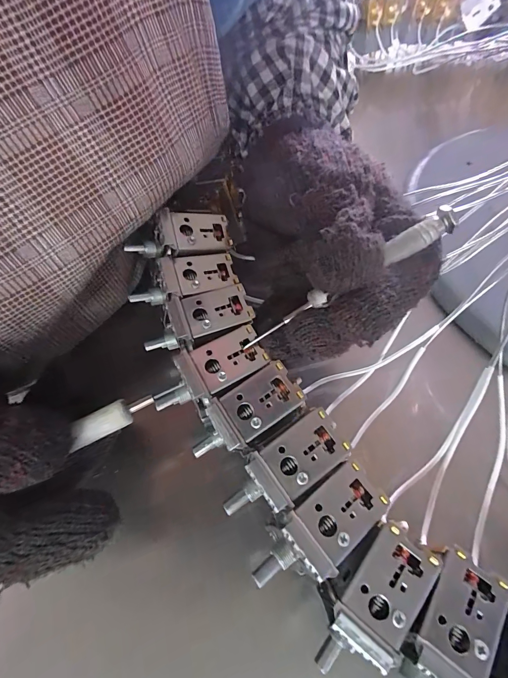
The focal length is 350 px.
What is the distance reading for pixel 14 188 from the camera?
5.02 inches

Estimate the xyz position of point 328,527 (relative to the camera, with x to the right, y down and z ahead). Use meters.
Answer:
(0.026, 0.066, 0.122)

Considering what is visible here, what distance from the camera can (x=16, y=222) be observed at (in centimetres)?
13.0

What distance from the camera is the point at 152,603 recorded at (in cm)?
88.7

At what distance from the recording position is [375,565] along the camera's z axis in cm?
11.8

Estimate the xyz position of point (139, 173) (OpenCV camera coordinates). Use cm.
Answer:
(-5.0, -7.2, 15.0)

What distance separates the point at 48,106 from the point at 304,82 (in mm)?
126

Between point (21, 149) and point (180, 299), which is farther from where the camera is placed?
point (180, 299)

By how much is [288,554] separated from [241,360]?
0.08m

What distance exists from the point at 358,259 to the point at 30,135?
5.00 inches

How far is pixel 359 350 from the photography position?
22.6 cm

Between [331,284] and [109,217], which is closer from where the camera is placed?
[331,284]

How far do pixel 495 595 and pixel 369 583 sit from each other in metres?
0.04

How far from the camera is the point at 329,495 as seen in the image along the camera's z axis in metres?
0.13

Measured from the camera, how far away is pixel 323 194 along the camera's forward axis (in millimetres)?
141

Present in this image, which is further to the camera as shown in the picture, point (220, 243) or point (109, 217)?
point (220, 243)

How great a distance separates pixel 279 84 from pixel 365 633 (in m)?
0.25

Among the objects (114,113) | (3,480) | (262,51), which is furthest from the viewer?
(262,51)

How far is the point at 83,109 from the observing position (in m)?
0.13

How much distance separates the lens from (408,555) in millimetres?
119

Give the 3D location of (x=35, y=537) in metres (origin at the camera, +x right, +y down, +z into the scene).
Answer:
(-0.073, 0.066, 0.115)

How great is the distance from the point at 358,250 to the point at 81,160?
11.3cm

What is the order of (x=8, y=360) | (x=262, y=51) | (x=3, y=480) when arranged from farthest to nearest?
(x=262, y=51)
(x=8, y=360)
(x=3, y=480)
